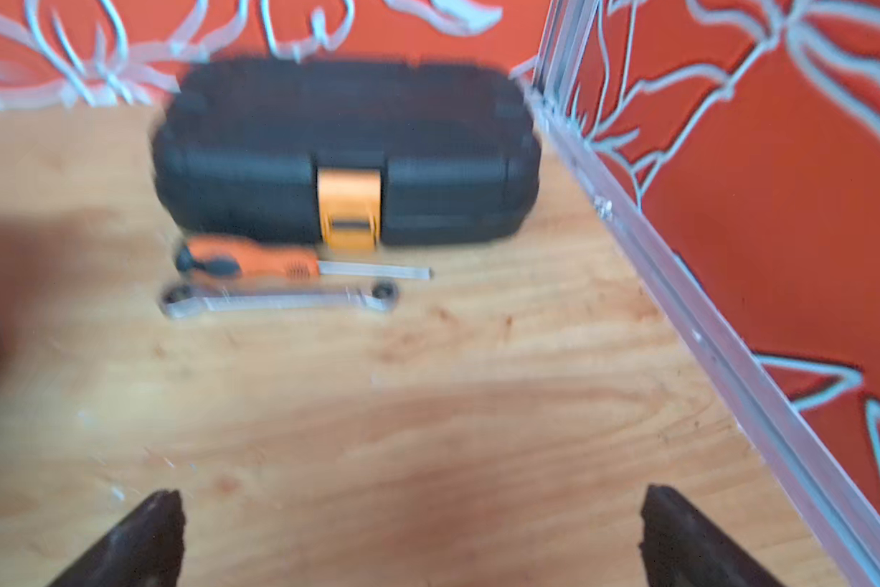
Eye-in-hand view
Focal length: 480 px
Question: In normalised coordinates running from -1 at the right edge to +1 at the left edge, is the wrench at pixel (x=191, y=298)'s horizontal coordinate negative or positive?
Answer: positive

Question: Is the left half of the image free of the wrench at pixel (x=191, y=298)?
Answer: no

